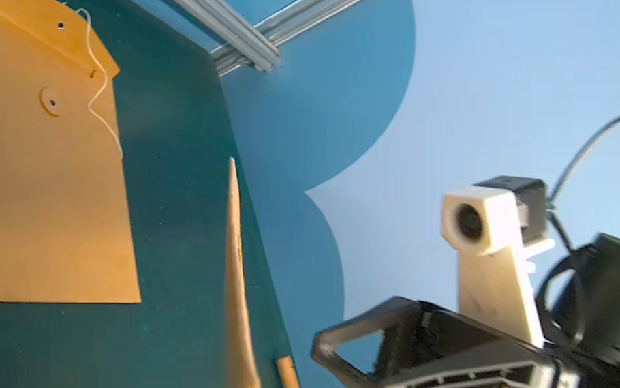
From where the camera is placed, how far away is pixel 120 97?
478 mm

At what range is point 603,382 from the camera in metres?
0.292

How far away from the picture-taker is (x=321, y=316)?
735 mm

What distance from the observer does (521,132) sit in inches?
26.30

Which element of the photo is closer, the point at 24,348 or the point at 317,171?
the point at 24,348

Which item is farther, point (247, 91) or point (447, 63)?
point (247, 91)

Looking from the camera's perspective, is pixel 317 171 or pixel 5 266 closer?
pixel 5 266

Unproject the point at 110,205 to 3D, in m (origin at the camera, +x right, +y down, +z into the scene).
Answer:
(-0.190, 0.011, 0.410)

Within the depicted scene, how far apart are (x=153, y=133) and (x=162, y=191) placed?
6.8 centimetres

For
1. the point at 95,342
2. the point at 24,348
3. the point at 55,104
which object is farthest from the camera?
the point at 55,104

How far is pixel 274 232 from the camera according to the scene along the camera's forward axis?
76.2 centimetres

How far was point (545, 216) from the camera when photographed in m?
0.273

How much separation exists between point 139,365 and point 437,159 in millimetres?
488

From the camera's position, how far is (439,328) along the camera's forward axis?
0.955ft

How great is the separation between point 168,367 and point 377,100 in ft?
1.563

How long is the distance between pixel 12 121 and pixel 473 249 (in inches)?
13.35

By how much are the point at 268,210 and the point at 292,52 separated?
0.810ft

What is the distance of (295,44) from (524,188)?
1.842 feet

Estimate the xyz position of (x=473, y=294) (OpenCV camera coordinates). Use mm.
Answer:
(93, 56, 287)

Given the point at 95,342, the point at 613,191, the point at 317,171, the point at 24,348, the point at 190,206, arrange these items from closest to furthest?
the point at 24,348
the point at 95,342
the point at 190,206
the point at 613,191
the point at 317,171

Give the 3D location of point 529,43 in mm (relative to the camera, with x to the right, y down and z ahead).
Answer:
(285, -185, 670)

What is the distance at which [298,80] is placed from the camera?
76.2 centimetres

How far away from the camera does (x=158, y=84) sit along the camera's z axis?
0.559m
